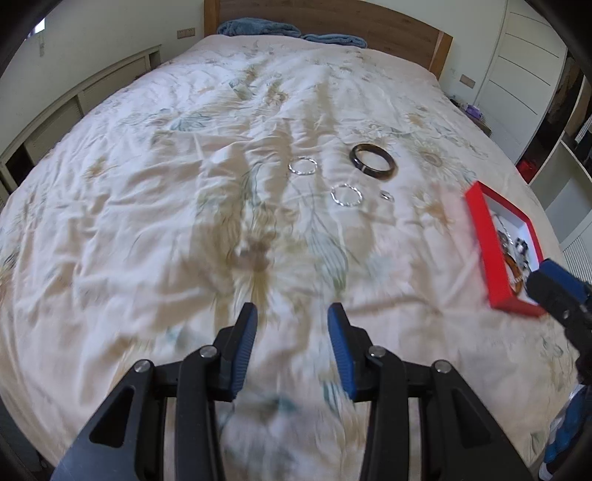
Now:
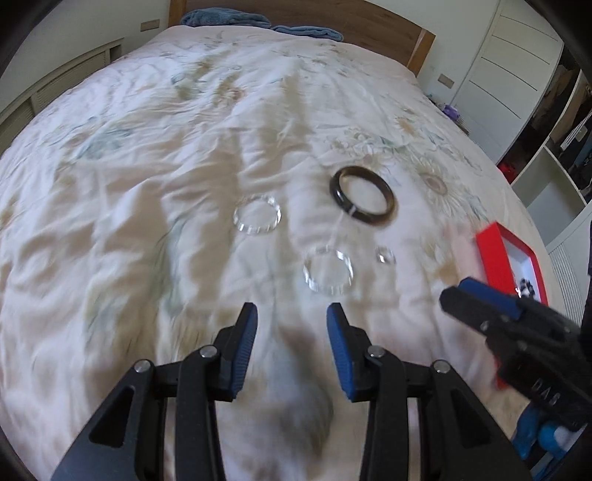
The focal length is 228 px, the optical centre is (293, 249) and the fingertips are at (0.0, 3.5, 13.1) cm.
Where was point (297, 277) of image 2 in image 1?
[327, 197]
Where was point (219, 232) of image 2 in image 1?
[281, 172]
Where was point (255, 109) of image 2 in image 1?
[298, 107]
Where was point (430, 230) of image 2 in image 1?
[420, 183]
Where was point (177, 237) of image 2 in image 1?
[256, 172]
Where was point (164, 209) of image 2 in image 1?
[247, 158]
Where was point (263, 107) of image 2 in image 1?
[303, 105]
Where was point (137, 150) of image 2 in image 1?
[219, 129]
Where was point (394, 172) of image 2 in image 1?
[396, 149]
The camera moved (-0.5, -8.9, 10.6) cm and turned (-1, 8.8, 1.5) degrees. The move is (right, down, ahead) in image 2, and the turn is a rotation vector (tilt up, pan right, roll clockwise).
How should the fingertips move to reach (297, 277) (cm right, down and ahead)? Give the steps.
In image 1: (327, 197)
Lens distortion: small
With the camera's turn undone = (327, 197) rotated by (1, -8.8, -1.5) degrees = (290, 193)
Shift in y = 193 − 277 = -84 px
Pixels from centre = 193 − 249 = -56 px
Depth = (focal length × move down − pixels from centre × move ahead) / shift = (228 × (-8.9) − (-56) × 10.6) / (-84) = (-2029.2 − (-593.6)) / (-84) = -1435.6 / (-84) = 17.1 cm
Right of the camera = (x − centre x) × depth / focal length = (297 − 293) × 17.1 / 228 = 0.3 cm
Down from the camera = (y − centre y) × depth / focal length = (277 − 249) × 17.1 / 228 = 2.1 cm
From the fingertips = (right, down, depth) − fingertips = (0.3, 2.1, 17.1) − (0.0, 3.5, 13.1) = (0.3, -1.4, 4.0) cm
Between the fingers? no
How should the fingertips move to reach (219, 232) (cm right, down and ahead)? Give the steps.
In image 1: (281, 172)
Lens distortion: too large to triangulate
Estimated depth ≈ 16.4 cm
Right of the camera ≈ -5.5 cm
Down from the camera ≈ -1.3 cm
From the fingertips = (right, down, depth) − fingertips = (-5.5, -1.3, 16.4) − (0.0, 3.5, 13.1) = (-5.5, -4.8, 3.3) cm
Between the fingers? no
